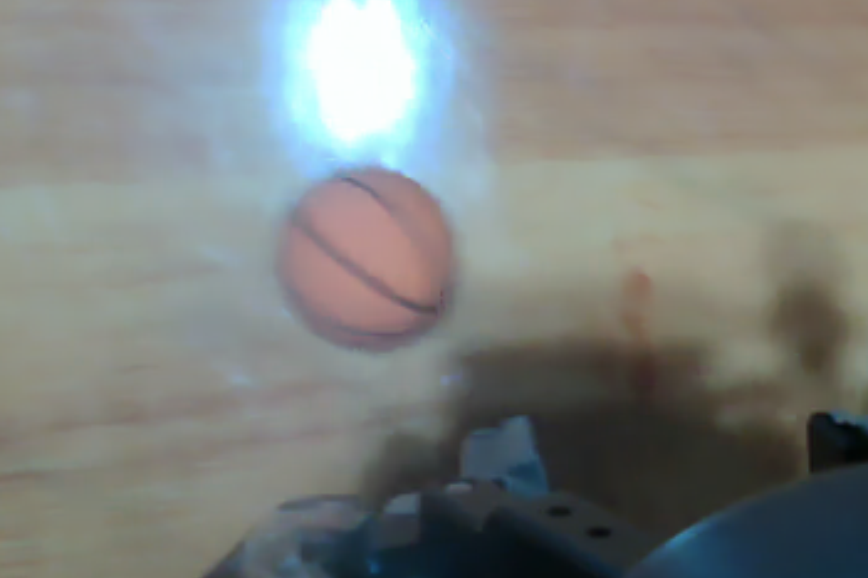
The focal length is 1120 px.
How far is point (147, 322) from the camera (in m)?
0.401
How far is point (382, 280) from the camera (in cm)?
40.7
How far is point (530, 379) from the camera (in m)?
0.410
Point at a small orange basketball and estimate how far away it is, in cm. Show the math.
Location: (369, 240)
Edges: (365, 169), (365, 349)
Apparent span = 349 - 169 = 180 px
Real span ≈ 6.6 cm
Depth = focal length × real span / apparent span = 1120 × 6.6 / 180 = 41.1 cm
